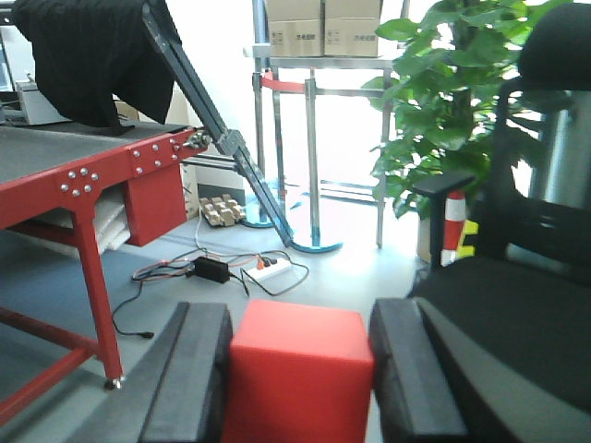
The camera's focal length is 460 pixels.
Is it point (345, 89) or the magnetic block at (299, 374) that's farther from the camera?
Point (345, 89) is more distant.

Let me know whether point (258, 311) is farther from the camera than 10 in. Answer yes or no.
No

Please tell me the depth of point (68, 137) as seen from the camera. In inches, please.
It's 59.7 in away.

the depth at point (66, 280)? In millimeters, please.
2146 mm.

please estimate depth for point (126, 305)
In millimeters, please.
Roughly 1925 mm from the viewpoint.

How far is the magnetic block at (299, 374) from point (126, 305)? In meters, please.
About 2.006 m apart.

